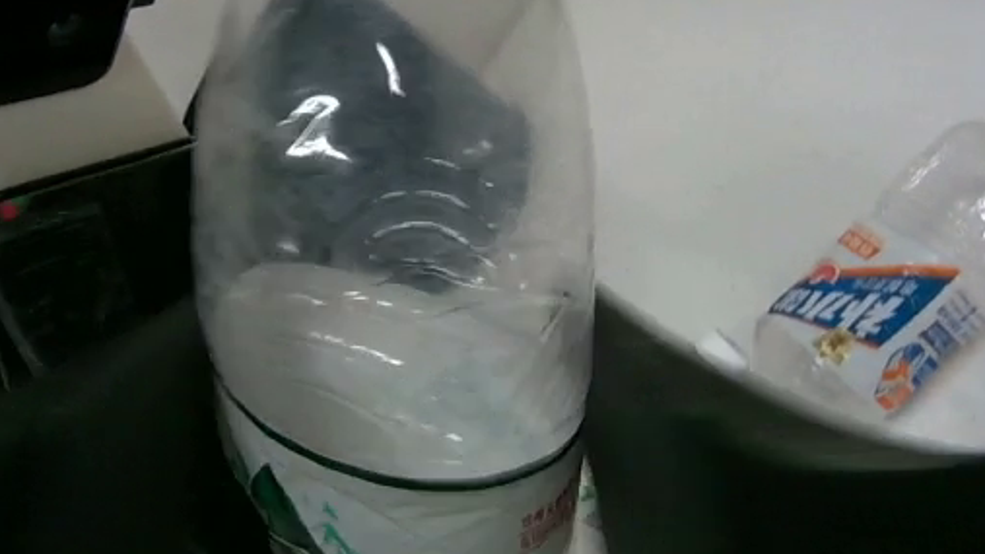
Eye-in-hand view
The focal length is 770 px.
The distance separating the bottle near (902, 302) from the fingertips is 11.9 inches.
